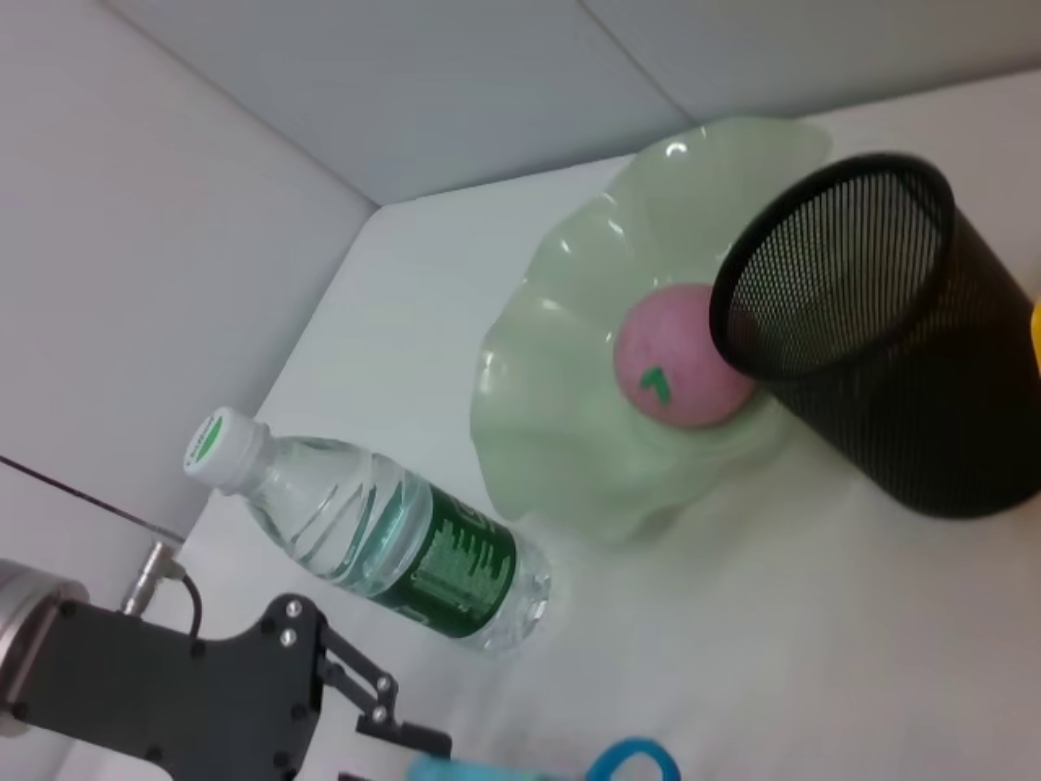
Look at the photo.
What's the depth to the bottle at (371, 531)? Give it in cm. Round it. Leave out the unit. 42
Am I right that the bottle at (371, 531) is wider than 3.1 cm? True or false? True.
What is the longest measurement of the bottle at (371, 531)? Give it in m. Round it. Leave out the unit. 0.18
